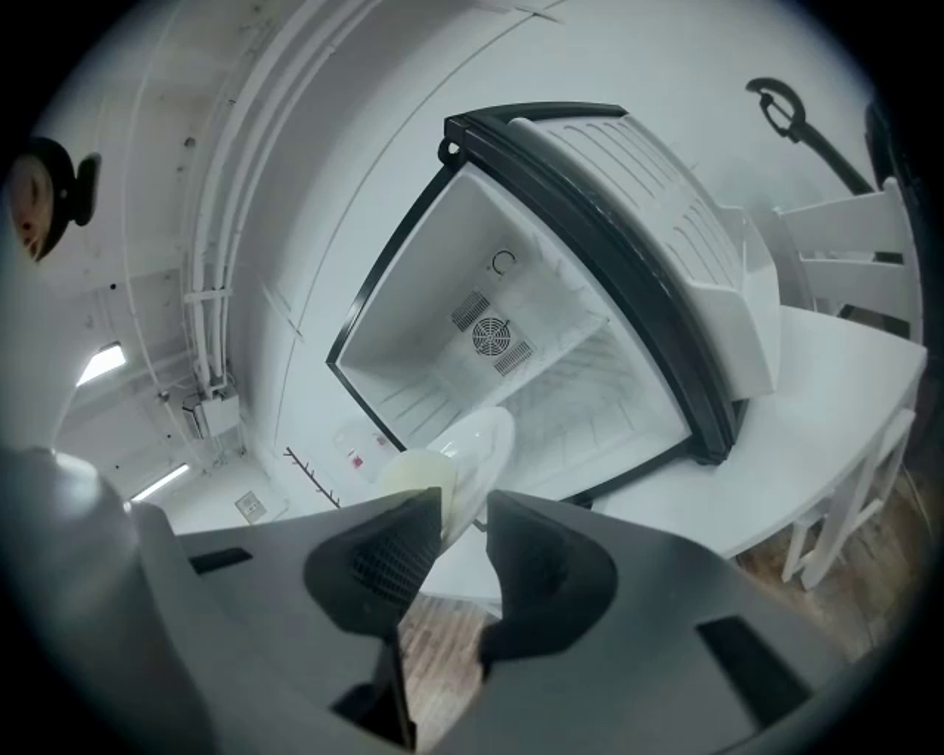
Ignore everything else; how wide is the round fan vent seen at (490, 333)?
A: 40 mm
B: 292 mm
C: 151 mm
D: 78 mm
D
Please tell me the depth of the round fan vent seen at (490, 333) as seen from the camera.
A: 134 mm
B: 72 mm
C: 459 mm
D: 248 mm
C
